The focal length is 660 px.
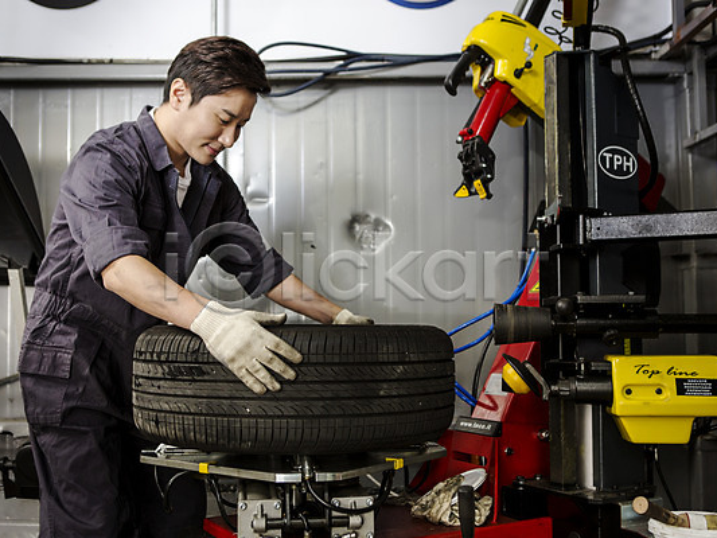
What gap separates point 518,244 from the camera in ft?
7.70

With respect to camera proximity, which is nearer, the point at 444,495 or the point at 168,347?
the point at 168,347

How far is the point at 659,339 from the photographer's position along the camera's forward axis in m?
2.32

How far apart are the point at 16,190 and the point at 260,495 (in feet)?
4.54

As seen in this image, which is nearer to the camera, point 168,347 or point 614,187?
point 168,347

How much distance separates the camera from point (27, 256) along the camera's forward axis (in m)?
2.23

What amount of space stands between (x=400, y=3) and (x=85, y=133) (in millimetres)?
1211

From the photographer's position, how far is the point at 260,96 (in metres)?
2.35

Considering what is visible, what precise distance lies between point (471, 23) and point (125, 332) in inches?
63.2

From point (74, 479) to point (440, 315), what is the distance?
131cm

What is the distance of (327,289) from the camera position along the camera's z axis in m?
2.34

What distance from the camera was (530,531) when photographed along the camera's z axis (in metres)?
1.44

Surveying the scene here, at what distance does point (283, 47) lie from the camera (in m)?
2.32

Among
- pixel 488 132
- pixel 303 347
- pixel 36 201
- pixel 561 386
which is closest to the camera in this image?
pixel 303 347

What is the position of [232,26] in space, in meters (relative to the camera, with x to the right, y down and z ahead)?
(-0.45, -0.86, 2.33)

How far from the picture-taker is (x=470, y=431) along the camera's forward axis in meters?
1.60

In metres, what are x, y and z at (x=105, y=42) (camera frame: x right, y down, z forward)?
(-0.90, -0.80, 2.33)

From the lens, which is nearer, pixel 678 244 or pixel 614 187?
pixel 614 187

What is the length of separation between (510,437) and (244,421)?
0.78m

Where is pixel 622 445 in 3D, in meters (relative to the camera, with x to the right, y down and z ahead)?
(0.58, 0.39, 1.46)

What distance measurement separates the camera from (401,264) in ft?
7.69

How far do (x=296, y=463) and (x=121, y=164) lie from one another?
762 millimetres

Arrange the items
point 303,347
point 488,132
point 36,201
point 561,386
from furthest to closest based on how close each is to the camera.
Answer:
point 36,201
point 488,132
point 561,386
point 303,347
